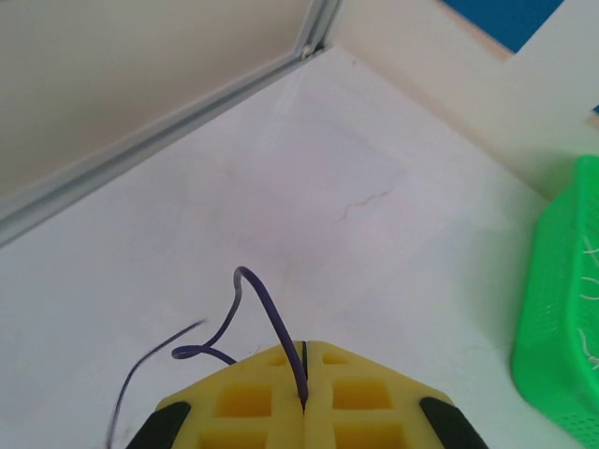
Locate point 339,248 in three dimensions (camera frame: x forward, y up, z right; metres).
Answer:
(0.372, -0.025, 0.040)

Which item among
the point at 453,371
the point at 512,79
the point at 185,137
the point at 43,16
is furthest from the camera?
the point at 512,79

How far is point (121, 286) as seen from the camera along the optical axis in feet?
0.920

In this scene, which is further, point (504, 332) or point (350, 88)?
point (350, 88)

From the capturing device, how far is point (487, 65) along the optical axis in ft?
1.681

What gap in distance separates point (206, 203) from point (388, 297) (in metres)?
0.198

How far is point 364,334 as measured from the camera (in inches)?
12.98

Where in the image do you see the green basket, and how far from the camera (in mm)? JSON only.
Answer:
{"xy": [552, 309], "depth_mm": 329}

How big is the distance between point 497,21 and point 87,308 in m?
0.568

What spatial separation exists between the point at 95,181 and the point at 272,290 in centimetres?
18.8

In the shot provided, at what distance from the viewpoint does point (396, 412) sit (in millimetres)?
61

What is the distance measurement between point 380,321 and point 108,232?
0.251 meters

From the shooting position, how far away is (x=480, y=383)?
1.125 ft

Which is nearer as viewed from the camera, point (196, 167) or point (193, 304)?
point (193, 304)

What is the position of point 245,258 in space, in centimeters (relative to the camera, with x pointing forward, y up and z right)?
(33.0, -3.1, -4.9)

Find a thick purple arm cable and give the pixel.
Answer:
(267,304)

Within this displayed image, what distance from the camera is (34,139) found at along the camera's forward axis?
302 millimetres

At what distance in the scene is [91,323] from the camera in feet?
0.854

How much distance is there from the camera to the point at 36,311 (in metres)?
0.252
